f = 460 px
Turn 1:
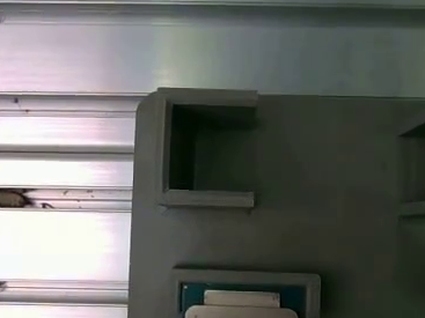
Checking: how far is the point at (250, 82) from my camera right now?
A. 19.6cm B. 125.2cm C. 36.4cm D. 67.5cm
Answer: A
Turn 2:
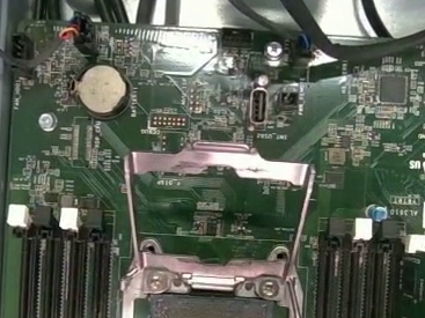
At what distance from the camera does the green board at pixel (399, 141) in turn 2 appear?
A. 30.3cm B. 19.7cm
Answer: B
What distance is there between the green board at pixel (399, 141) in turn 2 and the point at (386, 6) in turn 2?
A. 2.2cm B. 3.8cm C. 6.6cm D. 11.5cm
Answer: C
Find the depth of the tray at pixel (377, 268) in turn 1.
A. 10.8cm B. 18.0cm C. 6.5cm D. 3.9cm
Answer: B
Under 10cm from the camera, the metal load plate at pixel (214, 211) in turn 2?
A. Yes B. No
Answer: B
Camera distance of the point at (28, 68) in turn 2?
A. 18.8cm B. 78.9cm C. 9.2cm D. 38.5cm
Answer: A
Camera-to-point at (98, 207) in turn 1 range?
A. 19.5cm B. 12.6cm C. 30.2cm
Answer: A
